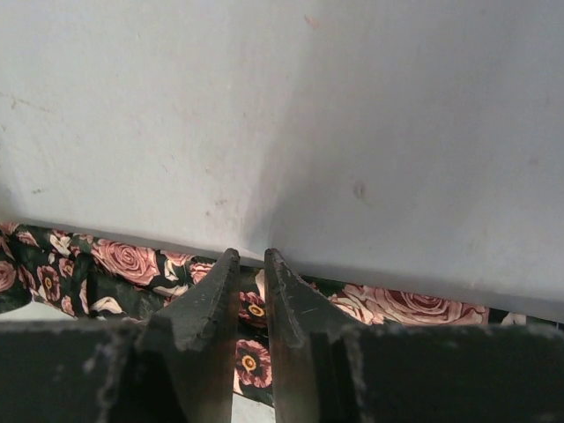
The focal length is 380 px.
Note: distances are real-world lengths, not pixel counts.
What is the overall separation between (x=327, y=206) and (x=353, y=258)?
2.1 centimetres

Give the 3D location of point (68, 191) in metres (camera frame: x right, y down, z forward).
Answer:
(-0.112, -0.010, 0.191)

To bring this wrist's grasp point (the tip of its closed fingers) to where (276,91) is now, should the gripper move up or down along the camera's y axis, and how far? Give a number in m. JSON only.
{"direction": "up", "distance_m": 0.057}

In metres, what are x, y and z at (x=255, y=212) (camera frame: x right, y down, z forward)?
(-0.011, 0.001, 0.146)

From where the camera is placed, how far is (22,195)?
0.688 ft

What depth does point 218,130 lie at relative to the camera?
139 millimetres

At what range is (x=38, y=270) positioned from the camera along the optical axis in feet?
0.710

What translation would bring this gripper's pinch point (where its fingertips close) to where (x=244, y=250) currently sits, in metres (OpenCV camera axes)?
(-0.003, -0.002, 0.007)

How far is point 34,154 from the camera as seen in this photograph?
191 millimetres

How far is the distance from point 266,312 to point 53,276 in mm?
143

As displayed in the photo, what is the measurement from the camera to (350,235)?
13.4 cm

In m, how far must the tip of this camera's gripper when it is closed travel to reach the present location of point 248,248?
0.007

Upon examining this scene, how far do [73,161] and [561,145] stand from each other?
19.1 cm

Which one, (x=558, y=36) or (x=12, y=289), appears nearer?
(x=558, y=36)

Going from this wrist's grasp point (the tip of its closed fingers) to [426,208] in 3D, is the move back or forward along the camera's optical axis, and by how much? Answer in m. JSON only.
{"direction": "back", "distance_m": 0.029}

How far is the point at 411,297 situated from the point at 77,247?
0.168m

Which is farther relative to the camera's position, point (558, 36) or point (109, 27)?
point (109, 27)

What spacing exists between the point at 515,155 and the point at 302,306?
0.228 ft

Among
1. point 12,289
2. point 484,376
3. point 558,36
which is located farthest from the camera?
point 12,289

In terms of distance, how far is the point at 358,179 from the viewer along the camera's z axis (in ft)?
0.409

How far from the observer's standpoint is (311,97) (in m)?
0.120

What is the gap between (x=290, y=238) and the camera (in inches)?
5.68

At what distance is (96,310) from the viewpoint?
202mm

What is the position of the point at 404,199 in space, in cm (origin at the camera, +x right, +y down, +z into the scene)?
(3.8, -0.4, 12.1)

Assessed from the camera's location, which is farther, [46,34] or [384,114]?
[46,34]

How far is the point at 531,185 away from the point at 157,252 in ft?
0.473

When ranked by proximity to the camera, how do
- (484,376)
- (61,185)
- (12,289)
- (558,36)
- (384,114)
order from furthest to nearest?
(12,289)
(61,185)
(384,114)
(558,36)
(484,376)
